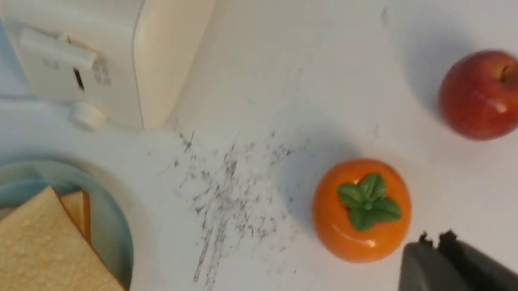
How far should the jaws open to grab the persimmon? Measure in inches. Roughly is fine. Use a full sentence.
Side to side, the width of the persimmon is about 3 inches.
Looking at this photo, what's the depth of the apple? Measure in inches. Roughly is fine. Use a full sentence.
The picture puts the apple at a depth of 19 inches.
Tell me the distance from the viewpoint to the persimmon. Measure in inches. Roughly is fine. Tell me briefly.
The depth of the persimmon is 18 inches.
